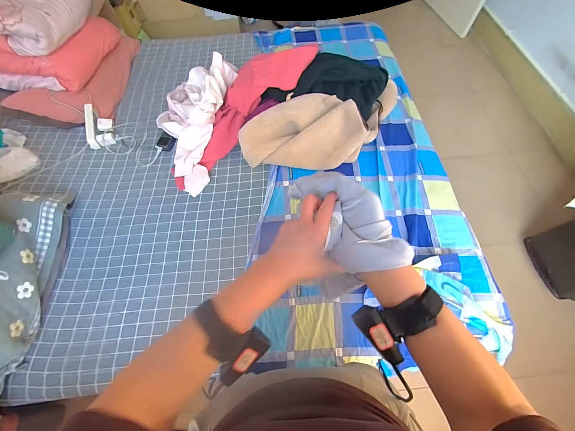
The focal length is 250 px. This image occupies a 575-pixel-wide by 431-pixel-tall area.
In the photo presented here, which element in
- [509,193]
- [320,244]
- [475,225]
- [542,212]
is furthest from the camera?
[475,225]

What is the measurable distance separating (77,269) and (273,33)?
153.5cm

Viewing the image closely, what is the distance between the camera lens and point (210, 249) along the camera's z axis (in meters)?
0.890

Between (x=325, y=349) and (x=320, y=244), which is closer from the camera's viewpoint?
(x=320, y=244)

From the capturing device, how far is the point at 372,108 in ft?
3.458

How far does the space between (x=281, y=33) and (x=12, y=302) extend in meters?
1.667

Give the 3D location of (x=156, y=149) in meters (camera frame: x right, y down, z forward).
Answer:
(-0.569, -0.288, 1.076)

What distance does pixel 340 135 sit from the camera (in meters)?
0.912

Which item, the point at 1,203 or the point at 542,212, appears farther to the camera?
the point at 542,212

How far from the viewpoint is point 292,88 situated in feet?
3.163

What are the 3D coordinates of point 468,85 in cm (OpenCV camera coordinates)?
(129.6, -92.9, 177.6)

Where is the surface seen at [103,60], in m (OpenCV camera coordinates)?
(-0.938, -0.790, 1.264)

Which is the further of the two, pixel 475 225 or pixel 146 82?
pixel 475 225

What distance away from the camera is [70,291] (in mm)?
838

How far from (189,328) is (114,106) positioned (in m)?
1.404

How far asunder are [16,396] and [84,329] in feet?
0.721

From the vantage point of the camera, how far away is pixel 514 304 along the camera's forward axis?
1.326 m

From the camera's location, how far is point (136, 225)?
3.070 ft

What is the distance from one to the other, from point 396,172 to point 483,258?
0.416 meters

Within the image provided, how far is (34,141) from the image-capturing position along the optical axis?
1.154 metres

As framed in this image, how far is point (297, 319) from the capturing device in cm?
77.2

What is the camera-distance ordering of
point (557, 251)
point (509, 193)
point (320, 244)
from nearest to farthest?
point (320, 244) → point (557, 251) → point (509, 193)

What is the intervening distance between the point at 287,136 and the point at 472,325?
33.72 inches
